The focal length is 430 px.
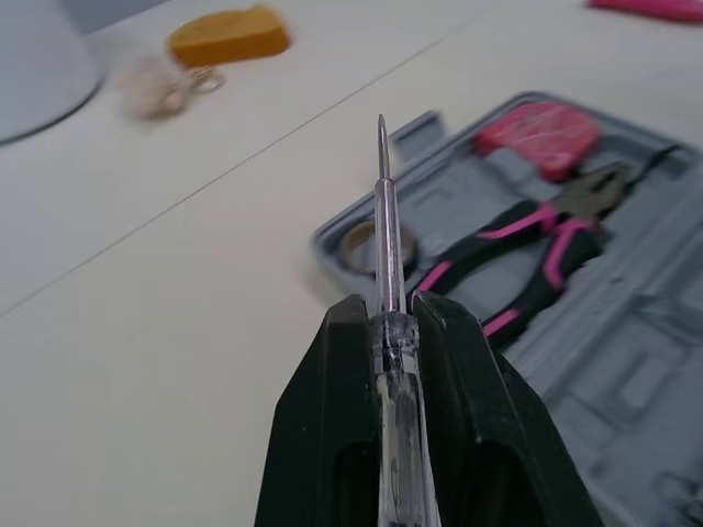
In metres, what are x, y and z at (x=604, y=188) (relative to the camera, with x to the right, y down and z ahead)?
(0.133, -0.041, 0.228)

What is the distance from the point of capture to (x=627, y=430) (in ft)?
0.52

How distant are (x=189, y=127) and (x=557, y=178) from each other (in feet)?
0.94

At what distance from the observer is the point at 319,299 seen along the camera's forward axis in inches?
8.97

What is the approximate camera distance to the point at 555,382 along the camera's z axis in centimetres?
16.2

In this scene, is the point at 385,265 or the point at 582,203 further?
the point at 582,203

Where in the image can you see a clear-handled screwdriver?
(379, 220)

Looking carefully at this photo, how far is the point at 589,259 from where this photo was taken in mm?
201

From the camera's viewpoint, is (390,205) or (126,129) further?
(126,129)

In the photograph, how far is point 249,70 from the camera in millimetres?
414

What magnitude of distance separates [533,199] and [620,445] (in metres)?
0.13

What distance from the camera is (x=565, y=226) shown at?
0.21 m

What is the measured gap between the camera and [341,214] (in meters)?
0.23

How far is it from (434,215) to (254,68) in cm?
27.8

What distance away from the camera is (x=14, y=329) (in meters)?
0.25

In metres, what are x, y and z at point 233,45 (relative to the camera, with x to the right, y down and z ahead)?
(-0.119, -0.216, 0.420)

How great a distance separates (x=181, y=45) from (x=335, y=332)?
0.44m

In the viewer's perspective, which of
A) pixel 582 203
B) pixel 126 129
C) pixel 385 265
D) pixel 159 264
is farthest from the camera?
pixel 126 129
